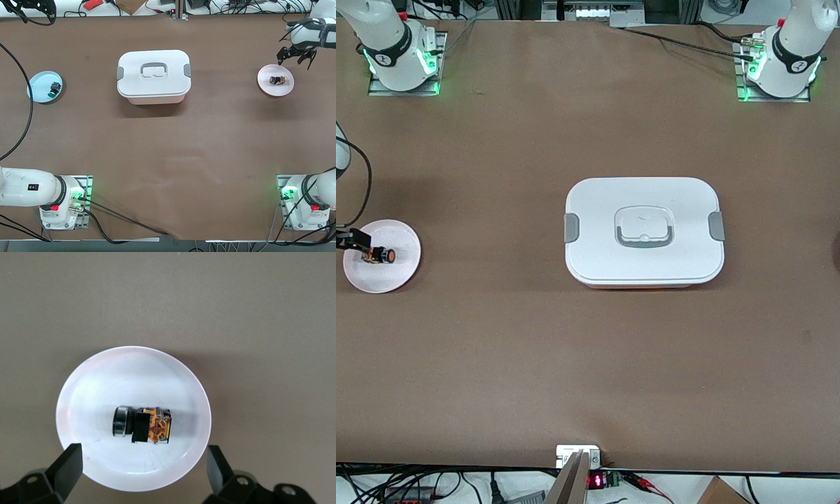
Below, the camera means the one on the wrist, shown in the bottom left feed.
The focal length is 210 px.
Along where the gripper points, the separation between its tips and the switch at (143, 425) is 3.0 inches.
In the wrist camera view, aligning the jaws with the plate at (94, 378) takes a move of 2.7 inches to the left and 1.6 inches up.
